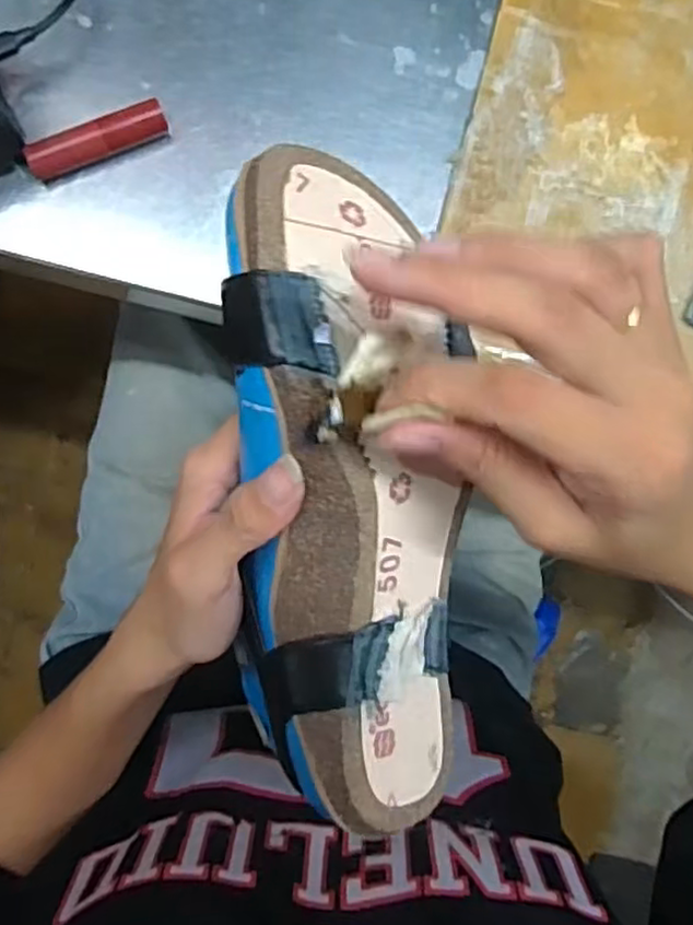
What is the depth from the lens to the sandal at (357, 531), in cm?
26.8
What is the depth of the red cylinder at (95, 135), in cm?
35.2
